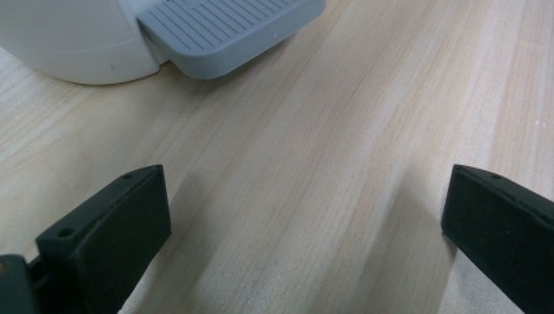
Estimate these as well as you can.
distance camera to the point at (281, 297)	8.7 centimeters
camera-nearest of the point at (506, 124) and the point at (507, 221)	the point at (507, 221)
the point at (30, 110) depth from viewpoint	12.1 centimeters
the point at (413, 38) z distance from camera	13.9 centimeters
the point at (510, 242) z-depth	6.5 centimeters
depth reading for the point at (510, 264)	6.6 centimeters
